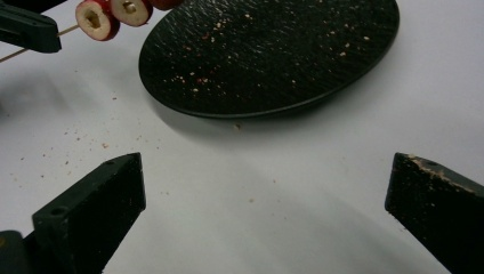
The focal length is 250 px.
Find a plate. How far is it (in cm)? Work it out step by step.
Pixel: (268, 54)
Edge pixels: (139, 59), (379, 59)
Size in pixels = 379 - 139 = 240 px
Real size: about 18.3 cm
Depth = focal length * real size / size in pixels = 250 * 18.3 / 240 = 19.1 cm
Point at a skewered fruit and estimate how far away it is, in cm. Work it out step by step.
Pixel: (118, 13)
Edge pixels: (112, 13), (150, 13)
Size in pixels = 150 - 112 = 38 px
Real size: about 2.9 cm
Depth = focal length * real size / size in pixels = 250 * 2.9 / 38 = 19.1 cm
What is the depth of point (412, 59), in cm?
17.6
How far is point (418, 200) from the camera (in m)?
0.074
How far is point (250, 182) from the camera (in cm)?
14.7
